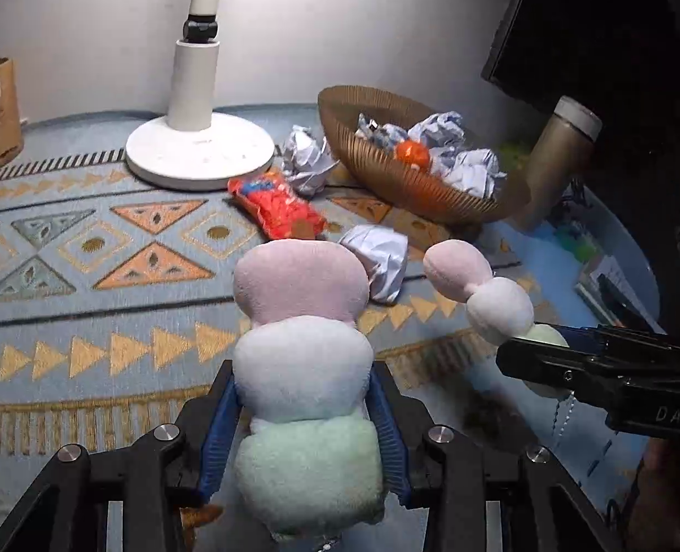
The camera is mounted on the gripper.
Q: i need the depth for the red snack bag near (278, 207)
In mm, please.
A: 258 mm.
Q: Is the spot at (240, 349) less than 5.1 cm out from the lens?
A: No.
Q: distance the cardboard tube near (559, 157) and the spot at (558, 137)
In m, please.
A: 0.03 m.
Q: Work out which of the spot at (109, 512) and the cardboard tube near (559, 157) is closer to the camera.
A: The spot at (109, 512).
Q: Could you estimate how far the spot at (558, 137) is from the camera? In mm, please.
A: 344 mm.
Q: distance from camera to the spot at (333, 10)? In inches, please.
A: 13 in.
